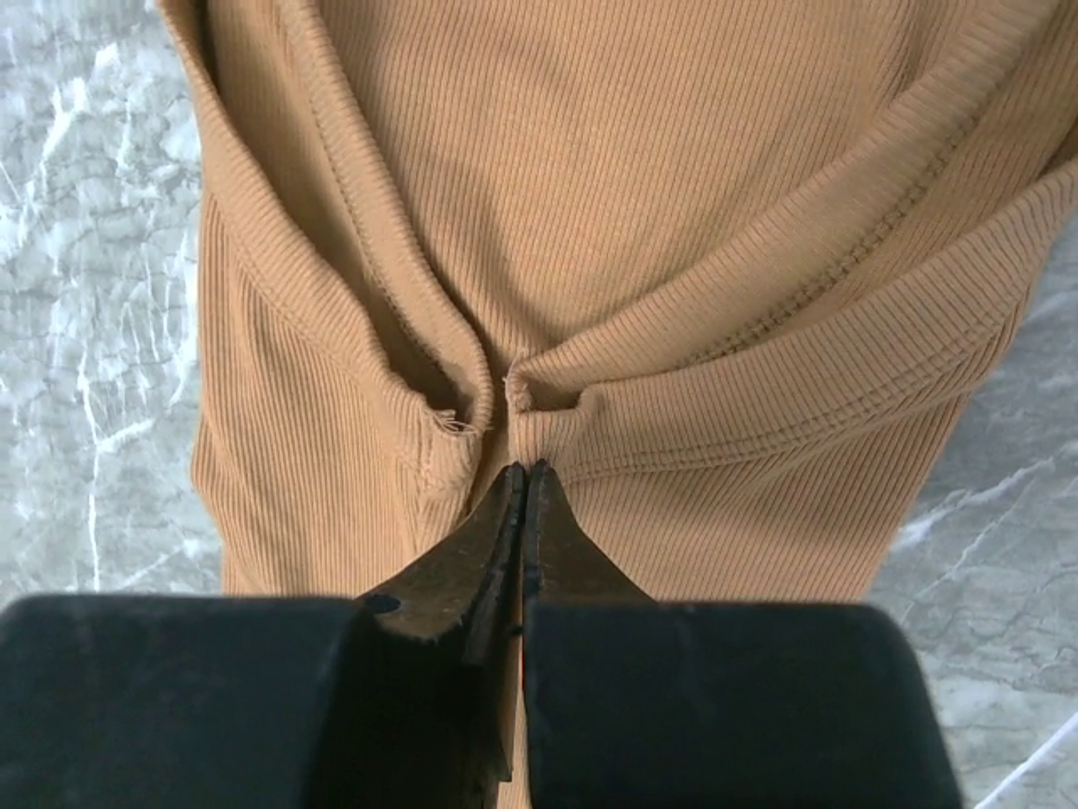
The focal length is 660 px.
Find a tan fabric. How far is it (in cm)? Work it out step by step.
Position in the image: (701, 253)
Endpoints: (201, 300), (1026, 300)
Apparent size = 1026 - 201 = 825 px
Physical size: about 18.9 cm
Distance from the camera = focal length * physical size / apparent size = 660 * 18.9 / 825 = 15.1 cm
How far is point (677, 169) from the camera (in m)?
0.138
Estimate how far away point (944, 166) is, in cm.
12.7
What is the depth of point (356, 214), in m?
0.153
